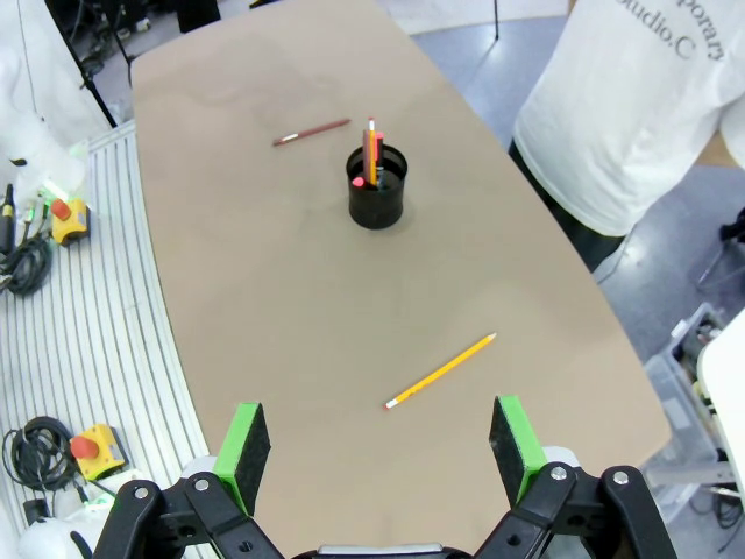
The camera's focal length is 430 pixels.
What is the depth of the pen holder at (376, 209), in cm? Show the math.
True size ≈ 7.0 cm
Edges: (350, 189), (403, 185)
Apparent size = √((403 - 350)² + (189 - 185)²) = 53 px
Depth = focal length · true size / apparent size = 430 · 7.0 / 53 = 56.8 cm
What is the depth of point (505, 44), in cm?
221.0
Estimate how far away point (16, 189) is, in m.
0.718
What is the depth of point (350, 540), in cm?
46.0
